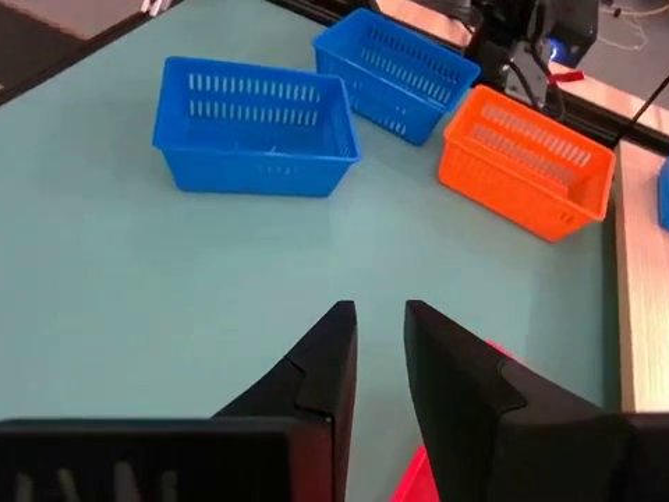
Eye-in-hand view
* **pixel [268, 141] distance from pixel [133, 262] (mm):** 171
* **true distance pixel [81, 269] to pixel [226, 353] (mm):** 115
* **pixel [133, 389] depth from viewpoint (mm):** 271
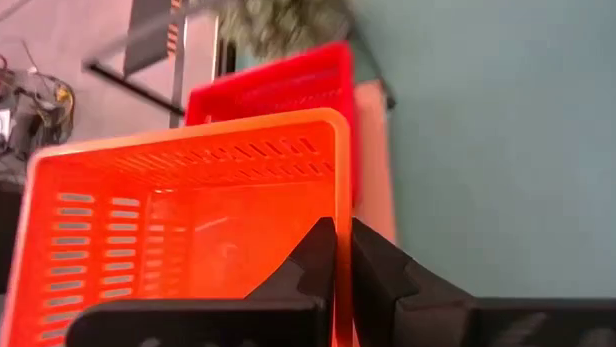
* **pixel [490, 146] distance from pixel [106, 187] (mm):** 280
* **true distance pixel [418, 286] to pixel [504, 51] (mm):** 291
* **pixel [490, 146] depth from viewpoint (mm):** 268
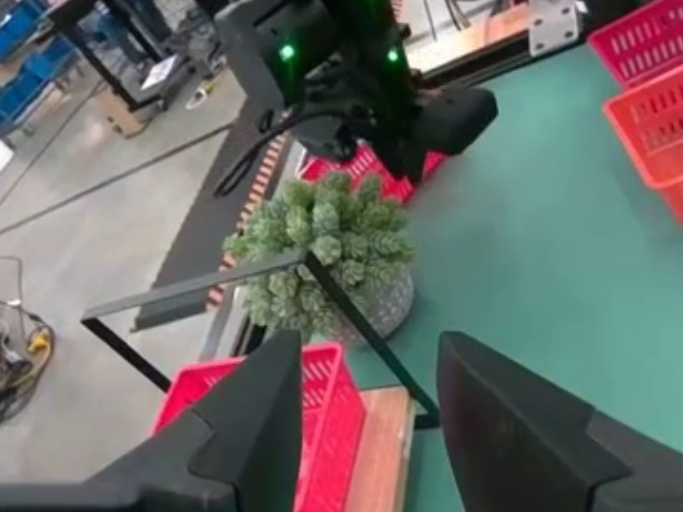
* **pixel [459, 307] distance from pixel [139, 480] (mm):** 456
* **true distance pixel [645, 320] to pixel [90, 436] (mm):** 2082
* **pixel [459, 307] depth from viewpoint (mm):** 498
